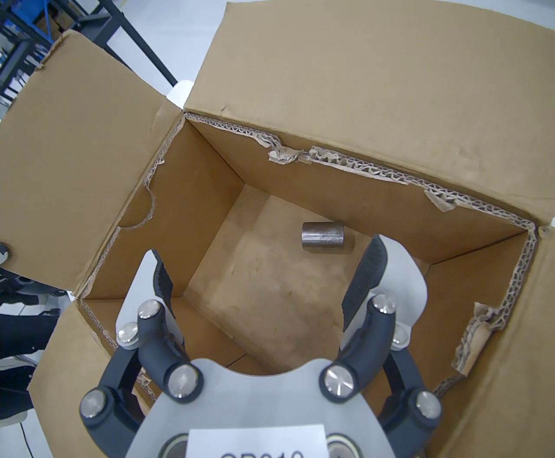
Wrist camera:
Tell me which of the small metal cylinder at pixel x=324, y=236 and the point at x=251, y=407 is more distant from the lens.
That would be the small metal cylinder at pixel x=324, y=236.

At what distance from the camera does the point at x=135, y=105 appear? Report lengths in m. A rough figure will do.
0.19 metres or so.

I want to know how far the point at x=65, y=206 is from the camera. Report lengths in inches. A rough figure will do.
7 inches.

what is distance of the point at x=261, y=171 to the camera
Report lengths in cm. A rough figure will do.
Around 26 centimetres.

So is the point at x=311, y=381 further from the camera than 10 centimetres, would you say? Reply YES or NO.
NO

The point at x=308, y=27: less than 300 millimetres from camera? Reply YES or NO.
YES

